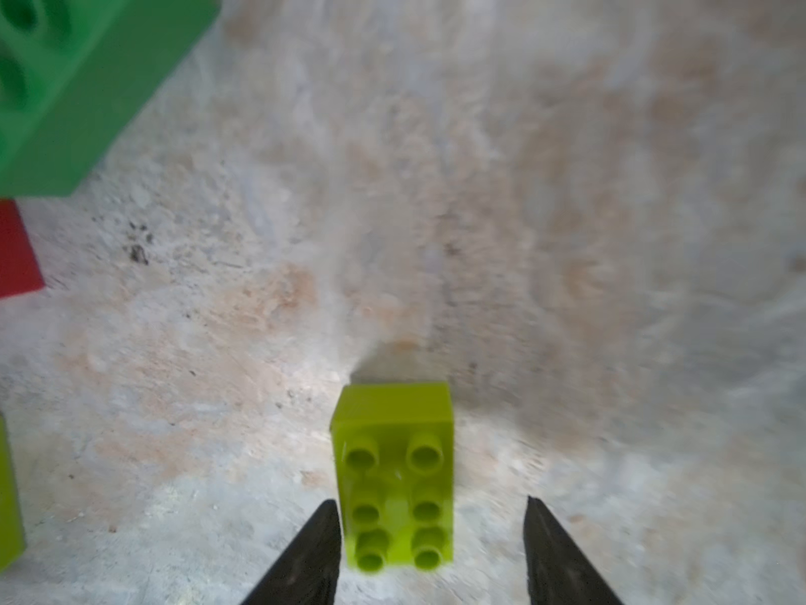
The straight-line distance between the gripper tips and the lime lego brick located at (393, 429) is 2.8 centimeters.
